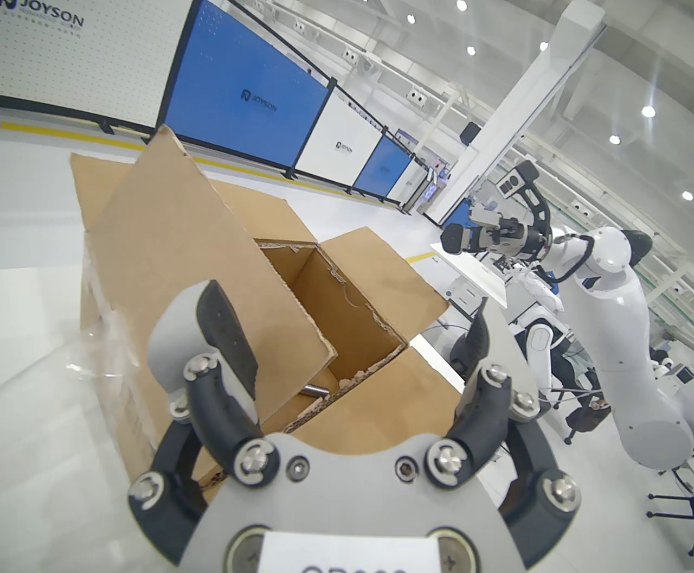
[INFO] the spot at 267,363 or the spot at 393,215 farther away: spot at 393,215
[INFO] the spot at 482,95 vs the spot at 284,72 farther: spot at 482,95
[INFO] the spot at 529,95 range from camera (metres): 4.18
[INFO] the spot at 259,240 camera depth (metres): 0.36
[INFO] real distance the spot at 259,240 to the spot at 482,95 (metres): 6.85
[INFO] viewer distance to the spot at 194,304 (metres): 0.09
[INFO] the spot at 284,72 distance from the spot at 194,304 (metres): 2.76
